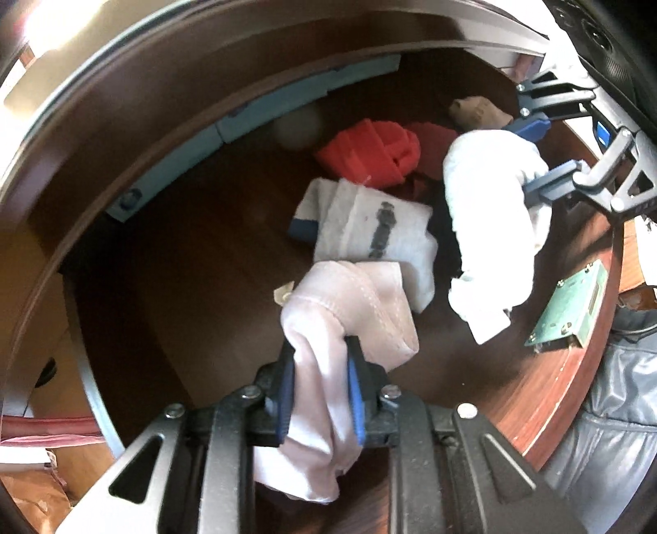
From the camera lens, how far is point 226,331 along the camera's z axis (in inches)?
6.21

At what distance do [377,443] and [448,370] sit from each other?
0.108 m

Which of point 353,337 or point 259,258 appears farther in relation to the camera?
point 259,258

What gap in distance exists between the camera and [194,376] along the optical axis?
5.92 inches

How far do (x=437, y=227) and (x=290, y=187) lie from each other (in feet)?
0.375

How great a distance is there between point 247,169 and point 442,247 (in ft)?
0.547

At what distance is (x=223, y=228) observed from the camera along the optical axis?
0.576 feet

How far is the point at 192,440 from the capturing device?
61 millimetres

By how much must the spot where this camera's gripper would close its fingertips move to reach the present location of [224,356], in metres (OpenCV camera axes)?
(-0.067, 0.016, 0.023)

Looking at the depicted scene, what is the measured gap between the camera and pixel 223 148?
19.7 centimetres

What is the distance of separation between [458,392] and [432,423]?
0.333 ft

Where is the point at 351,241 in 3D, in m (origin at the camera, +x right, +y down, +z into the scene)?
(0.014, -0.020, 0.132)

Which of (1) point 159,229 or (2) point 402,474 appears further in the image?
(1) point 159,229

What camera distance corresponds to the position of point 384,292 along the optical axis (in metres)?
0.120

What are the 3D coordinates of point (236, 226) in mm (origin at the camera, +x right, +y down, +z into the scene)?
(-65, -40, 176)

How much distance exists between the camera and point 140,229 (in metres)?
0.179

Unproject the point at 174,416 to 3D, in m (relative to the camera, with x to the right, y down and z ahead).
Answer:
(-0.048, 0.044, 0.062)

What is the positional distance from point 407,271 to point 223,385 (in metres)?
0.138

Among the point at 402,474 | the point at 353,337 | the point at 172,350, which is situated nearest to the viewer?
the point at 402,474

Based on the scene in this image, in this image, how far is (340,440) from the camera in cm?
9.3

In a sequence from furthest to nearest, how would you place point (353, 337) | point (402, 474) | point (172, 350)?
point (172, 350)
point (353, 337)
point (402, 474)

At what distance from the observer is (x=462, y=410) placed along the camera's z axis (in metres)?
0.067

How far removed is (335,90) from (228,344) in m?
0.263

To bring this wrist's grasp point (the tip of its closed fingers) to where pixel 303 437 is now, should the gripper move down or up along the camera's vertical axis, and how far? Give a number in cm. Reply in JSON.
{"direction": "down", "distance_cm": 3.0}

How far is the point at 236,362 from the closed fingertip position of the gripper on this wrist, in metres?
0.065

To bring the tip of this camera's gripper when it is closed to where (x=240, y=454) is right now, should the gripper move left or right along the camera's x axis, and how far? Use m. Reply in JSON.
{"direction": "left", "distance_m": 0.022}
